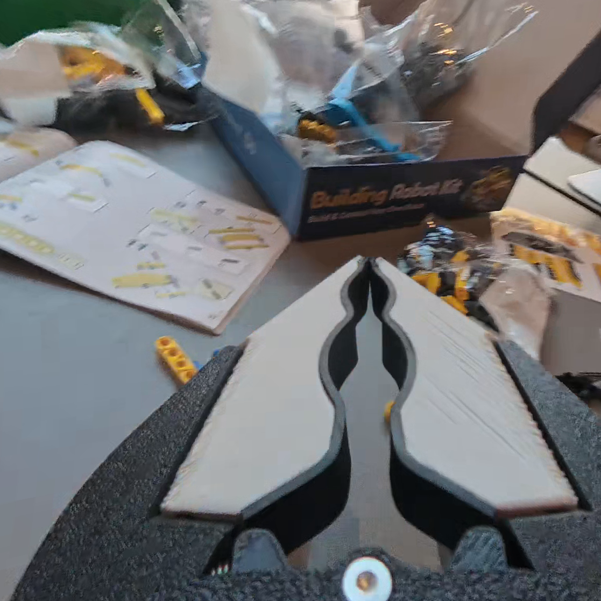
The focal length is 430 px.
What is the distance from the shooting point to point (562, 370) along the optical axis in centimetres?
25.6

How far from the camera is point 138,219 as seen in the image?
305 mm

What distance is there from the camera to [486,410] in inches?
2.95

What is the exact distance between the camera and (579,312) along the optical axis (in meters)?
0.303

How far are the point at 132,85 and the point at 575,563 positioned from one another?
40.8 cm

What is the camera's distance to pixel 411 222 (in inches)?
14.03

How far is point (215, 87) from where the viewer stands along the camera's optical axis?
0.326m

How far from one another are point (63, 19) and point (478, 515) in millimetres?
554

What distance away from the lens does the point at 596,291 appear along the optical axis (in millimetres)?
329

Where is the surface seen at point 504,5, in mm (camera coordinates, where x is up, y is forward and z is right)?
(287, 396, 202)

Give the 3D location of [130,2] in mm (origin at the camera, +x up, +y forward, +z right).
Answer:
(293, 466, -158)

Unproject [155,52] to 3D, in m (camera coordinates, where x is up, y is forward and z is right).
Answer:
(0.215, 0.407, -0.118)

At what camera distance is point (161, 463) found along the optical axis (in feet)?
0.244

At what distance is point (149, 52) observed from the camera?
16.04 inches
